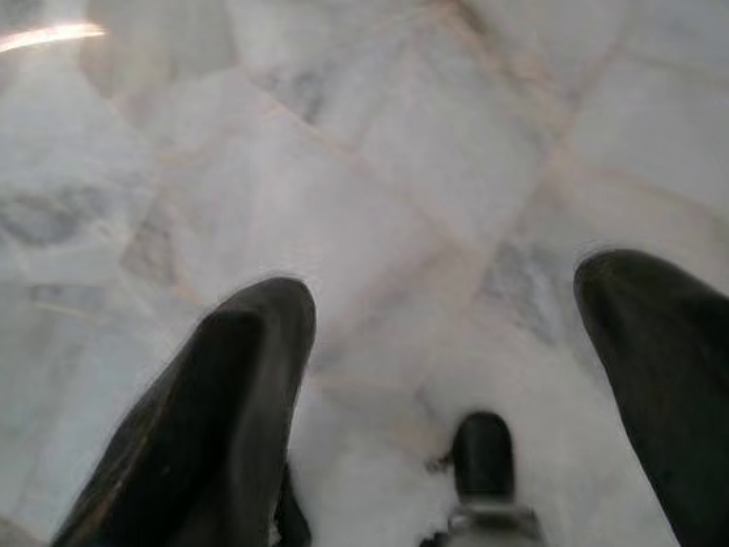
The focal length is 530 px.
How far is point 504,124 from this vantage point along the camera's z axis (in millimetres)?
670

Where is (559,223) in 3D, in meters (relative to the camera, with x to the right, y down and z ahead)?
(0.238, -0.062, 0.652)

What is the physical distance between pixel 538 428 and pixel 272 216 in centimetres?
43.1

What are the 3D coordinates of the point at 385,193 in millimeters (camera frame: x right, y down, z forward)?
(26, -105, 689)

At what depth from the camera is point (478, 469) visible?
61.1 cm

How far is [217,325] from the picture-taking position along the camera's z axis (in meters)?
0.072

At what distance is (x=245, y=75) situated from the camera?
2.482 ft

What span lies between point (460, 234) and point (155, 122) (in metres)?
0.479

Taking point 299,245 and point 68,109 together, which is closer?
point 299,245

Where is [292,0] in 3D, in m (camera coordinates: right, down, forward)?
(-0.105, -0.395, 0.756)

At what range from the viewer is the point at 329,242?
27.59 inches

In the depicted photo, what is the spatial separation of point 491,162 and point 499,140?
0.030 m

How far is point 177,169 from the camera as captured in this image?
2.512 feet

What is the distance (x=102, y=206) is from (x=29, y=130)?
0.629 ft

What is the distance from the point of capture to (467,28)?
68.6 cm

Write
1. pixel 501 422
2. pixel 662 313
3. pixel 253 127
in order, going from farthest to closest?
1. pixel 253 127
2. pixel 501 422
3. pixel 662 313

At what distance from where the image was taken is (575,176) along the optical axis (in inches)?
25.73

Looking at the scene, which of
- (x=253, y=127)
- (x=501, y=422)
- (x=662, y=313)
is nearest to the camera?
(x=662, y=313)

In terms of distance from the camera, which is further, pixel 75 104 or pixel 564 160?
pixel 75 104

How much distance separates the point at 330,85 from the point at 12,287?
586mm

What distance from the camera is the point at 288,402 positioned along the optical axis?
0.084m

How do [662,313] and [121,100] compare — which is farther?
[121,100]

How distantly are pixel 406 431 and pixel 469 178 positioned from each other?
0.326 metres
